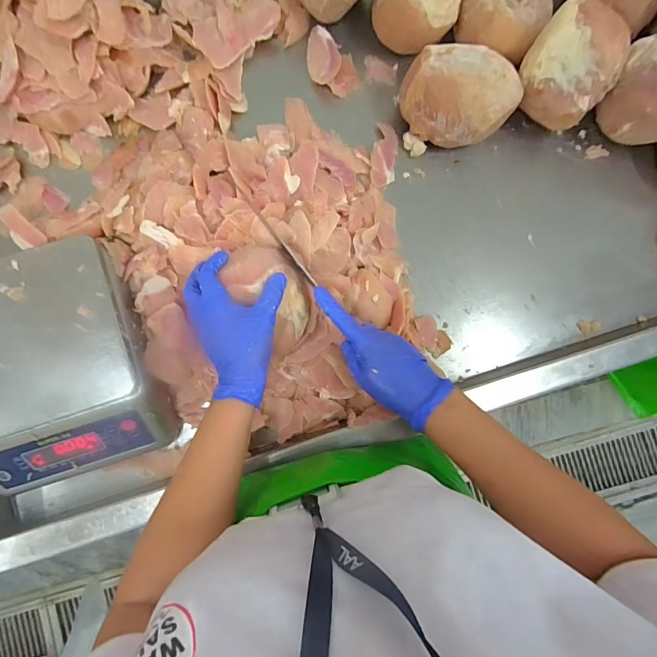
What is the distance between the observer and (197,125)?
535 millimetres

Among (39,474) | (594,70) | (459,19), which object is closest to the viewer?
(39,474)

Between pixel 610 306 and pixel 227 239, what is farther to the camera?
pixel 610 306

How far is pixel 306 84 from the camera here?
59.3 centimetres

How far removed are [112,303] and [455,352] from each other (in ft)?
1.437

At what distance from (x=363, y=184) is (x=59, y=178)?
0.424 m

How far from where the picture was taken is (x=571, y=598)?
22.1 cm

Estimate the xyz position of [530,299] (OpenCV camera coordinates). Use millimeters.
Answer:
(282, -41, 576)

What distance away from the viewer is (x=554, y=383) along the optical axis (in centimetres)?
54.2

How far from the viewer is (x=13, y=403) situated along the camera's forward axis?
39.5cm

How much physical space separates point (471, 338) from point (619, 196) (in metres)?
0.309

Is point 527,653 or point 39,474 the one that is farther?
point 39,474

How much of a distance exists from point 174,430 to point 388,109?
0.551 meters

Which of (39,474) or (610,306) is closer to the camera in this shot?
(39,474)

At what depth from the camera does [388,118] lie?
596 mm

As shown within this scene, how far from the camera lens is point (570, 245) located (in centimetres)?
59.5

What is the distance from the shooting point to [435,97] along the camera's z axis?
20.33 inches

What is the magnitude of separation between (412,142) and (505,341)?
1.023 feet

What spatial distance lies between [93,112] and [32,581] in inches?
56.51

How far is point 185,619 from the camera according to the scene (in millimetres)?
220

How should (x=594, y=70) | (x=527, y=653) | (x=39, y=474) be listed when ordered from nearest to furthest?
(x=527, y=653)
(x=39, y=474)
(x=594, y=70)

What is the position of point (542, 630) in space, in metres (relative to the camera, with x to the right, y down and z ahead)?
(0.104, 0.149, 0.203)

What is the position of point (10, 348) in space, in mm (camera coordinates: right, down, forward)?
(-342, 21, 397)
